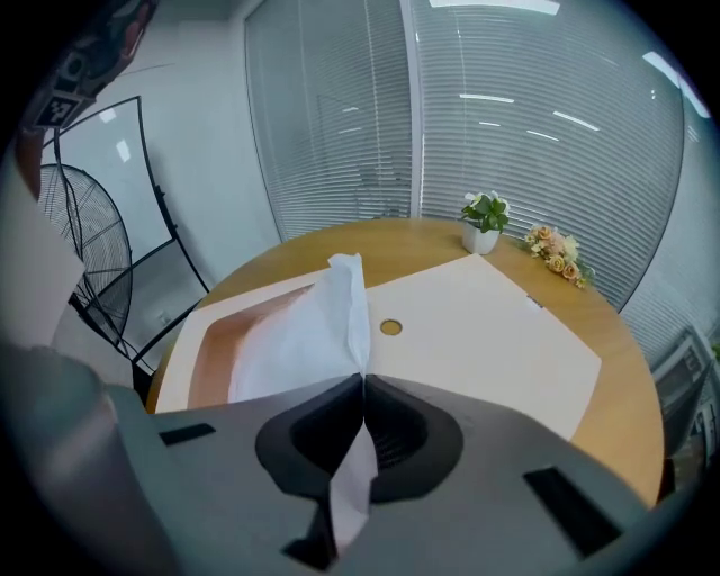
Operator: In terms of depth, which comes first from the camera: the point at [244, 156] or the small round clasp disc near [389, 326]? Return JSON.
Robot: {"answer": "small round clasp disc near [389, 326]"}
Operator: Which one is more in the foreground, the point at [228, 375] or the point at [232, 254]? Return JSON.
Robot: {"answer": "point at [228, 375]"}
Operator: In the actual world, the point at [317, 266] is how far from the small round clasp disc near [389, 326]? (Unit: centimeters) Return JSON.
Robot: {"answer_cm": 21.0}
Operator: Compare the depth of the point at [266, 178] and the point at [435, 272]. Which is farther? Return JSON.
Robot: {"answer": "point at [266, 178]"}
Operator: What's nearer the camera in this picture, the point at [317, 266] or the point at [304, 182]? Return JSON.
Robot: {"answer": "point at [317, 266]"}
